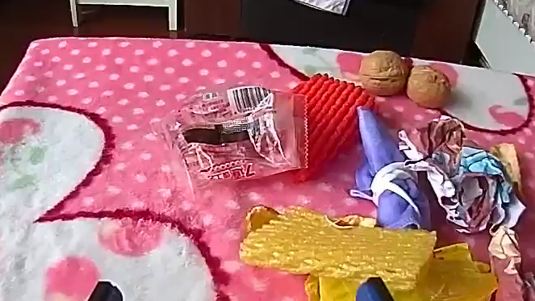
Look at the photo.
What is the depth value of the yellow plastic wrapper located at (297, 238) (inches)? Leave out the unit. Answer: 8.5
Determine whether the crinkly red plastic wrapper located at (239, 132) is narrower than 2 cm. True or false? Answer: false
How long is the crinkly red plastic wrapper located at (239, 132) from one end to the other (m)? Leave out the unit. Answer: 0.080
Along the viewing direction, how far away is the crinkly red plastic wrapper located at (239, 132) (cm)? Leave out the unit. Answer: 29.0
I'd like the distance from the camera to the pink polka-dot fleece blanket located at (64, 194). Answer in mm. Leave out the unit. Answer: 281
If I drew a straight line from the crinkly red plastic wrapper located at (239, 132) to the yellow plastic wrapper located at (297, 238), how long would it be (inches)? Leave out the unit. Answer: 3.7
